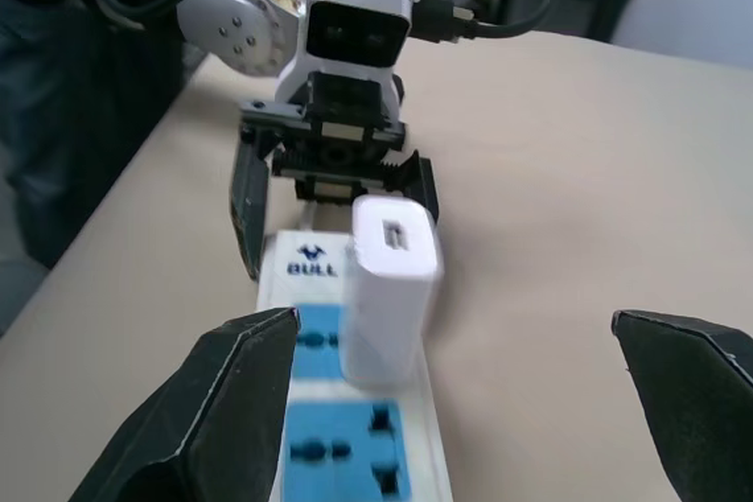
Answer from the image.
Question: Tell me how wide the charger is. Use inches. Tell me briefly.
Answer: The charger: about 1.1 inches.

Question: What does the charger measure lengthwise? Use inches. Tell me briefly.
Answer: I'd say 2.4 inches.

